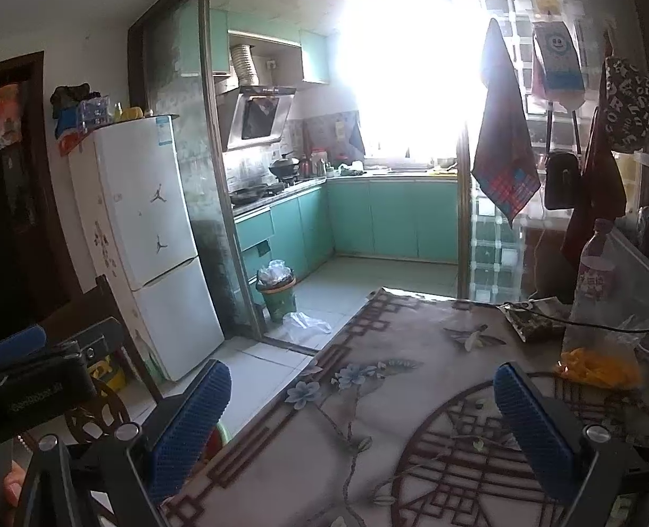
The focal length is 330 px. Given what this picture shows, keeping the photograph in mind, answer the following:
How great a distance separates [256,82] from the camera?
2.391 m

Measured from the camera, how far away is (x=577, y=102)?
2.085 ft

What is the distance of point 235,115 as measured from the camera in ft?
7.614

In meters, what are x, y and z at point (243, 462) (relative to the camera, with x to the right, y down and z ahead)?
(-0.121, 0.277, 0.390)

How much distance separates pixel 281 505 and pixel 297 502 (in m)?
0.020

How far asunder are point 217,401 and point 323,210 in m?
2.862

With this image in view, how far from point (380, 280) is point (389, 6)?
2.573 meters

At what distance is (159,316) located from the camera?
5.285 ft

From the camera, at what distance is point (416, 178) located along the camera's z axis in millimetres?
2481

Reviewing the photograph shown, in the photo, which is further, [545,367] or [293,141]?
[293,141]

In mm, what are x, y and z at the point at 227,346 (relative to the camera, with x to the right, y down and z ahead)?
(-630, 525, 2003)

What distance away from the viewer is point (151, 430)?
0.075 metres

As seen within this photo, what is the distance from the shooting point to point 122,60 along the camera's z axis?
159.5 centimetres

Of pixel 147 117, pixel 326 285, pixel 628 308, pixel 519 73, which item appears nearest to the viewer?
pixel 628 308

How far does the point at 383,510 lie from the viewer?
11.69 inches

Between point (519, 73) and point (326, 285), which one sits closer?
point (519, 73)

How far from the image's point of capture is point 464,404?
42.6cm

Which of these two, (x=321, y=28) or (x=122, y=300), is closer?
(x=122, y=300)

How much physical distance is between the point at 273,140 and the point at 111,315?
2595mm

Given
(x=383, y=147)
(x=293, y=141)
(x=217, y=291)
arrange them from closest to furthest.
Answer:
1. (x=217, y=291)
2. (x=383, y=147)
3. (x=293, y=141)

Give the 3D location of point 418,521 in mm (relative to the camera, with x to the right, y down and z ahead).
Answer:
(97, 291, 272)

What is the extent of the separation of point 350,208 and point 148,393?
2196 millimetres

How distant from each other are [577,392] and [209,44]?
2003 millimetres
